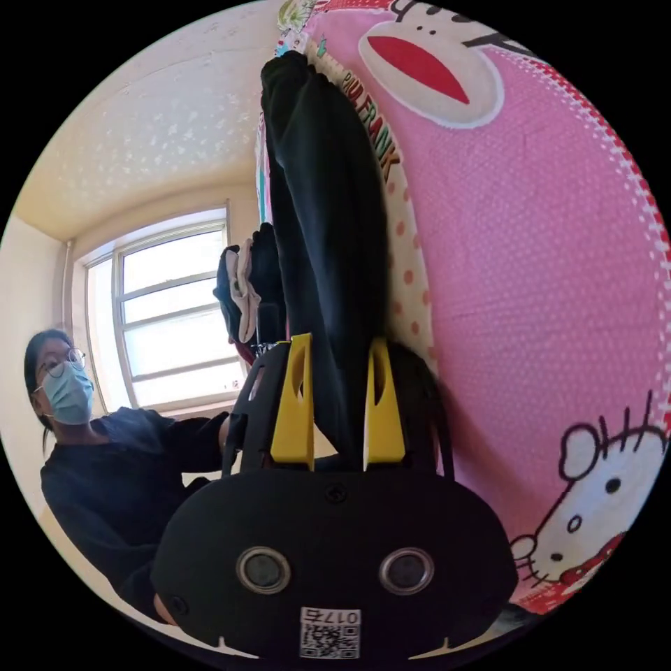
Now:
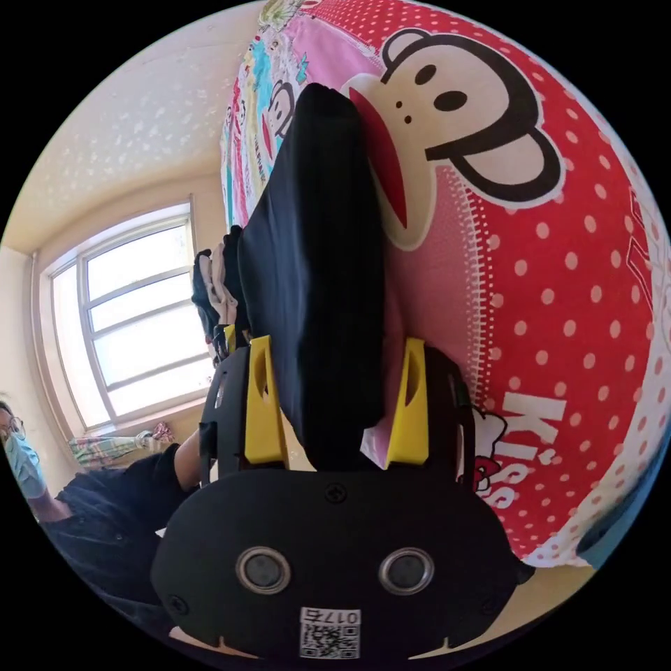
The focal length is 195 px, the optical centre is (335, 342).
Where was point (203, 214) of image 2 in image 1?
[239, 220]
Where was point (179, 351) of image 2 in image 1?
[208, 353]
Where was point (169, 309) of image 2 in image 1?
[201, 310]
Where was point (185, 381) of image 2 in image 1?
[211, 382]
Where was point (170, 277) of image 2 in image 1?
[204, 279]
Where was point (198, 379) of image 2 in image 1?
[224, 382]
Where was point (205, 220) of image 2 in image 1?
[241, 225]
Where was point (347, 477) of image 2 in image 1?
on the gripper
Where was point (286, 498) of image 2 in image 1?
on the gripper
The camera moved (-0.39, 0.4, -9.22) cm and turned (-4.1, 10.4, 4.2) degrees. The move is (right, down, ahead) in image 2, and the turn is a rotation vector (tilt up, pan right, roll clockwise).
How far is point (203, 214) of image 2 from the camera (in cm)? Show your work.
Match in image 1: (239, 220)
Lens distortion: too large to triangulate
Depth ≈ 106.5 cm
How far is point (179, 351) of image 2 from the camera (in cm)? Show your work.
Match in image 1: (208, 353)
Lens distortion: too large to triangulate
Depth ≈ 129.4 cm
